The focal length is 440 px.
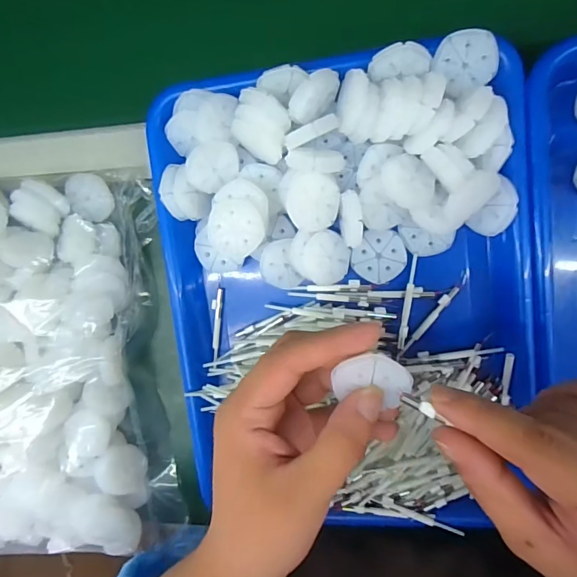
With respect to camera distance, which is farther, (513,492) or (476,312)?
(476,312)

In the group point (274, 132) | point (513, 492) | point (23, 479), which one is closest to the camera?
point (513, 492)

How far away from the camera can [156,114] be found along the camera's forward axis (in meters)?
0.311

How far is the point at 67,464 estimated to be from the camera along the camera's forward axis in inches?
13.95

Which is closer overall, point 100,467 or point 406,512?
point 406,512

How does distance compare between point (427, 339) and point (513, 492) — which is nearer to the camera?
point (513, 492)

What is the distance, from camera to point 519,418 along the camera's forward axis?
188 mm

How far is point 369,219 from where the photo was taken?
30.0 cm

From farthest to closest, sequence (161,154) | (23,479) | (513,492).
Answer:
(23,479) → (161,154) → (513,492)

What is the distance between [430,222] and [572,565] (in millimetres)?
193

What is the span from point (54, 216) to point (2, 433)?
170 mm

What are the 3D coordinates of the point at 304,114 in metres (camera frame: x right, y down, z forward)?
(0.010, -0.112, 0.286)

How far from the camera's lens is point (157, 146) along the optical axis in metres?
0.317

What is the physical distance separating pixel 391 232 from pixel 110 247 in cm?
20.9

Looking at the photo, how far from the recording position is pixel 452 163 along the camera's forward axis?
0.879 ft

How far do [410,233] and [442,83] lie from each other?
0.097 meters

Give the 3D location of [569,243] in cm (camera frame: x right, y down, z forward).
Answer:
(19.4, -3.1, 30.9)

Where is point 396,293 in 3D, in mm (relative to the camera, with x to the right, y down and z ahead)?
(79, 3, 325)

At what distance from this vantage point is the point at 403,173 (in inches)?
11.24

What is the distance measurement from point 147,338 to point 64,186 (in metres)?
0.137

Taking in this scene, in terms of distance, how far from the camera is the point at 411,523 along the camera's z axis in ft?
1.050

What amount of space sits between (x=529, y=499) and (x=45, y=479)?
0.345 metres

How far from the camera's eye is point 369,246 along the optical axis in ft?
1.048
